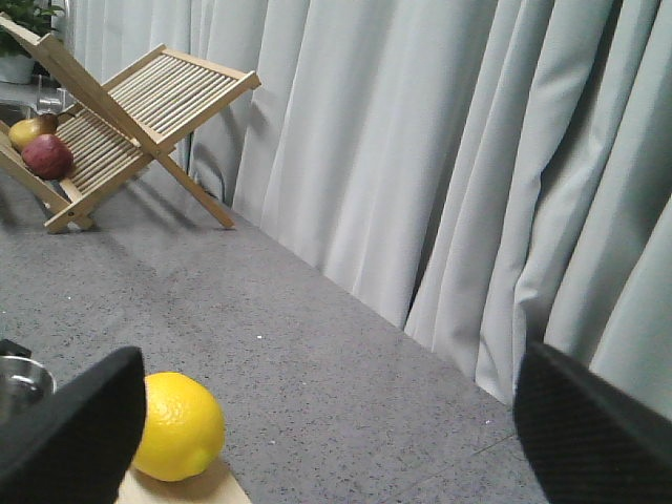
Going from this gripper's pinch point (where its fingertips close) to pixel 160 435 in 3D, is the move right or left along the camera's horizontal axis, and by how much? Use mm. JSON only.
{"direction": "left", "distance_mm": 115}

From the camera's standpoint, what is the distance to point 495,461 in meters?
0.487

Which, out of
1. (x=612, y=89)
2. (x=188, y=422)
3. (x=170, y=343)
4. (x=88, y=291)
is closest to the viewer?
(x=188, y=422)

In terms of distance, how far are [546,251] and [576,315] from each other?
67 millimetres

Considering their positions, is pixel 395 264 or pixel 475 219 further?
pixel 395 264

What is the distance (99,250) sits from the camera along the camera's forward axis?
736mm

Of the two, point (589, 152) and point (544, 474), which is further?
point (589, 152)

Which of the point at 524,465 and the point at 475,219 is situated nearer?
the point at 524,465

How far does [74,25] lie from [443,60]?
1.471 meters

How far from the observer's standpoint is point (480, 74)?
0.567 m

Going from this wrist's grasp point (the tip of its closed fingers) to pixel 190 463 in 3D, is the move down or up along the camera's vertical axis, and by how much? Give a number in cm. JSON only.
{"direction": "down", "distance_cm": 11.2}

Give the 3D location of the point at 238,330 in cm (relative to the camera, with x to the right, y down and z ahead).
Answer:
(-11.9, 10.6, 60.9)

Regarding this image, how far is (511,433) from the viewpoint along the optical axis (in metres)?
0.532

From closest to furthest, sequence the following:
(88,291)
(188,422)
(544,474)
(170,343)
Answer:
(544,474), (188,422), (170,343), (88,291)

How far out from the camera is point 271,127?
90.2 centimetres

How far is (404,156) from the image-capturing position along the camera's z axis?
66.7 centimetres

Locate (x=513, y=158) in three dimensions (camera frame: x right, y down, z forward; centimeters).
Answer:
(18.7, -8.9, 55.3)

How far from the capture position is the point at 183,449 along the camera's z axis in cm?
33.2

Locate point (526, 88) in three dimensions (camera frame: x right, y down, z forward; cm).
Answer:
(19.2, -15.6, 53.1)

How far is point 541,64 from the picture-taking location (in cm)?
50.7

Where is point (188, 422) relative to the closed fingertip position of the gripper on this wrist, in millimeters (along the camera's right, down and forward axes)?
(-100, 87, 221)

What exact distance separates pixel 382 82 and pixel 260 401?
474 millimetres

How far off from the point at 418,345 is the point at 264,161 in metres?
0.454

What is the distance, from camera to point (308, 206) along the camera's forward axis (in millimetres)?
840

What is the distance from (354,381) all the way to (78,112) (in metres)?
0.868

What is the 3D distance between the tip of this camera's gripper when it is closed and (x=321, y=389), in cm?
43.6

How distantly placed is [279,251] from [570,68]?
20.92 inches
